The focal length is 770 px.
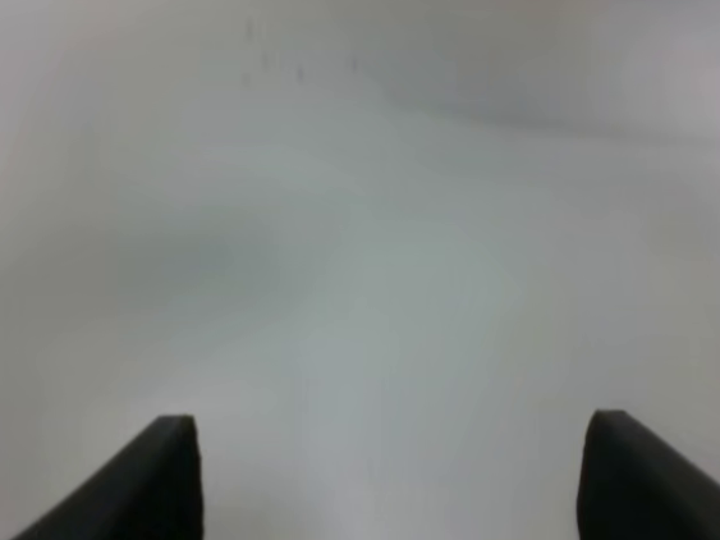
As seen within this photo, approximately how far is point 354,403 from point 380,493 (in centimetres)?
4.4

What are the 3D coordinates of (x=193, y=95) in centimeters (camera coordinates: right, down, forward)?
(-9.3, -9.8, 44.0)

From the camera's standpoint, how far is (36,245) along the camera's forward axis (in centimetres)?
40.8

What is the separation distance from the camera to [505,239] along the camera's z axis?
0.41 m

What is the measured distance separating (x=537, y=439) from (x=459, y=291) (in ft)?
0.28

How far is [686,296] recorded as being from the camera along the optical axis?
1.310ft

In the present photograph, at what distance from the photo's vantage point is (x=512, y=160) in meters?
0.43

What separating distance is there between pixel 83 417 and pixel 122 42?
215mm

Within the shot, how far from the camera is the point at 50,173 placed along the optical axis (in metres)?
0.42

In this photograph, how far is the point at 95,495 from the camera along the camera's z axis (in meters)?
0.10

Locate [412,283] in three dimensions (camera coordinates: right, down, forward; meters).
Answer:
(0.027, 0.007, 0.403)

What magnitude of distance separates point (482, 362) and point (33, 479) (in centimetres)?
21.6

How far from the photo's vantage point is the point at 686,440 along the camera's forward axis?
36.0 centimetres

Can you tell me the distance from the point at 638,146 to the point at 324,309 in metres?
0.20

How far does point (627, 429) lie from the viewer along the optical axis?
11.3 centimetres

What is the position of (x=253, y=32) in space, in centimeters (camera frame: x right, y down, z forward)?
(-6.2, -13.8, 45.6)

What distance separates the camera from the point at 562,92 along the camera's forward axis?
0.45m

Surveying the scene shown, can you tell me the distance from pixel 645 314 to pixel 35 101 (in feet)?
1.14
